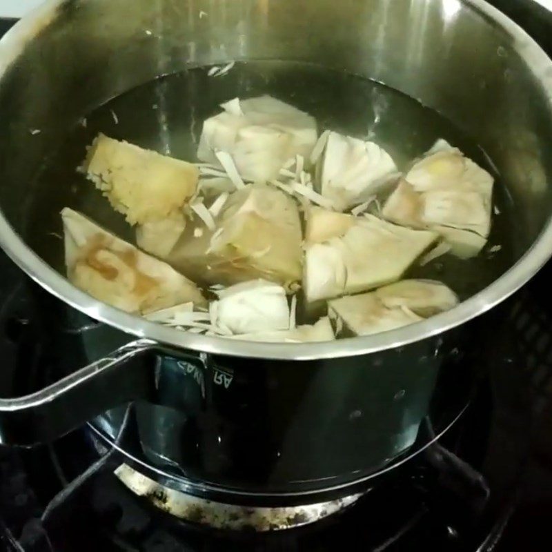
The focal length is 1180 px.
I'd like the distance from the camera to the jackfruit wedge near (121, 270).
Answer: Approximately 49.0 centimeters.
